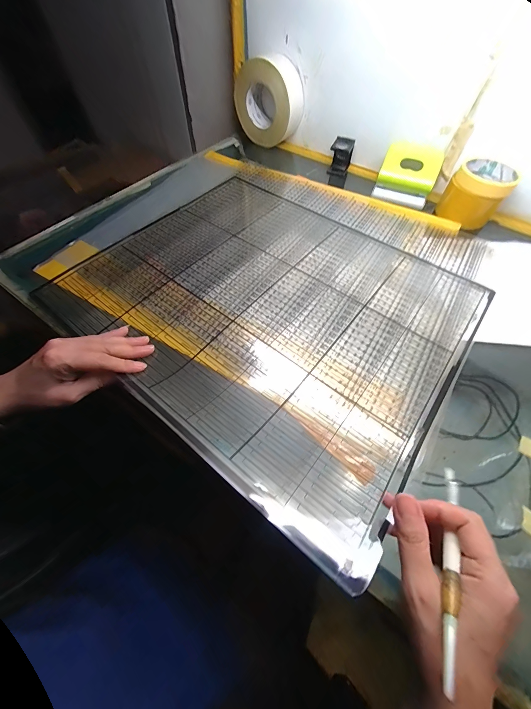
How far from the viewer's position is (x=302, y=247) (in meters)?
0.45

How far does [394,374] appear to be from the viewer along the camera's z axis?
1.072 feet

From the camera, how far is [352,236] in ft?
1.54

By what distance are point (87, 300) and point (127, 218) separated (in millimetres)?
200

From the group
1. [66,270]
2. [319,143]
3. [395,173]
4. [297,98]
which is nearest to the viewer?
[66,270]

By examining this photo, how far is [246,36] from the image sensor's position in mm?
564

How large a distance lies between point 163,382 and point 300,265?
26.5 centimetres

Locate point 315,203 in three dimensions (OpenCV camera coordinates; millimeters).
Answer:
(94, -286, 522)

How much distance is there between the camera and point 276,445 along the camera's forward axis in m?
0.27

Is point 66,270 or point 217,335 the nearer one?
point 217,335

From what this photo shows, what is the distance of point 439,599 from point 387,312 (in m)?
0.30

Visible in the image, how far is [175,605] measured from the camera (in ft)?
1.07

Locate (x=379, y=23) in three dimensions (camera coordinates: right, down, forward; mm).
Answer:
(212, -614, 513)

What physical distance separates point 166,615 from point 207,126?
118.5 centimetres

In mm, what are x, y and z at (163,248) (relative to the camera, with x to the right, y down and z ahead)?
(-167, -173, 451)

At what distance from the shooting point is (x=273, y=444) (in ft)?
0.87

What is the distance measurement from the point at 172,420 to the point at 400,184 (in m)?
0.57

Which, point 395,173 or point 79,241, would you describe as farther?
point 395,173

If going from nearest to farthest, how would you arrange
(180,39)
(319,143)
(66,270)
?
(66,270)
(319,143)
(180,39)

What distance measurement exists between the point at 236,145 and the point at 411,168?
1.418 ft

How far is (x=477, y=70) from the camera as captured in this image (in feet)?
1.75

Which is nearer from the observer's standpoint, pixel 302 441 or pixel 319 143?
pixel 302 441

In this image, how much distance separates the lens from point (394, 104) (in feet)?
1.97
